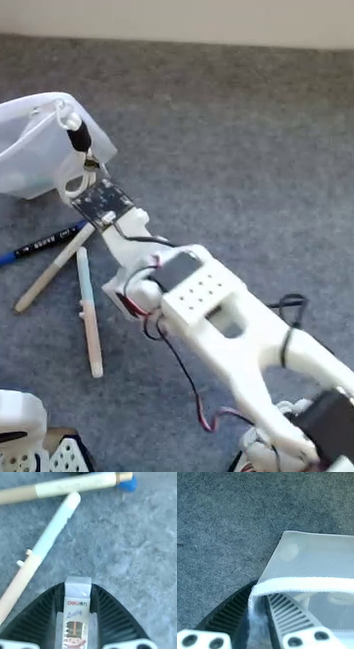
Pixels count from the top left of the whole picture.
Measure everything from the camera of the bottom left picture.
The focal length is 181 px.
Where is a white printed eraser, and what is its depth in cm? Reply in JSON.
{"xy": [78, 604], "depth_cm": 11.5}
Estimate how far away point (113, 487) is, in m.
0.167
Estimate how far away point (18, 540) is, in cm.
16.4
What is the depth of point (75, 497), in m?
0.155
